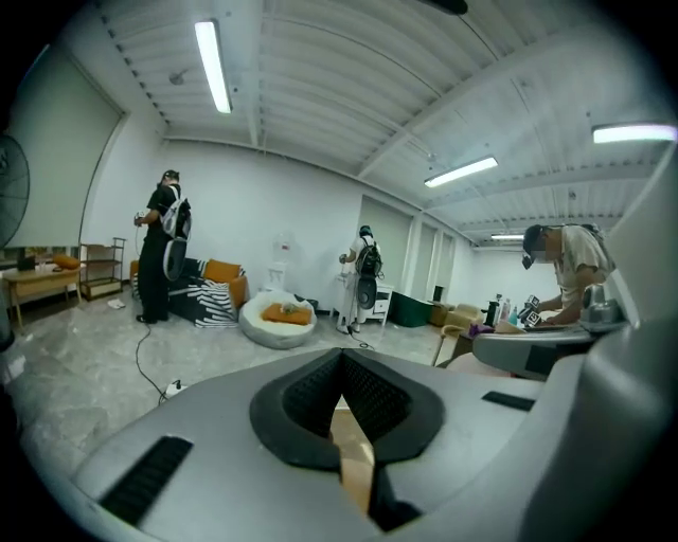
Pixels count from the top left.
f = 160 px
Input: Which is at less depth: the spot at pixel (x=304, y=126) or the spot at pixel (x=402, y=291)?
Output: the spot at pixel (x=304, y=126)
Input: Which one's nearer, the spot at pixel (x=428, y=285) or the spot at pixel (x=417, y=308)?
Output: the spot at pixel (x=417, y=308)
Input: What's the camera depth reading for the spot at pixel (x=406, y=285) (m)?
Output: 3.50 metres
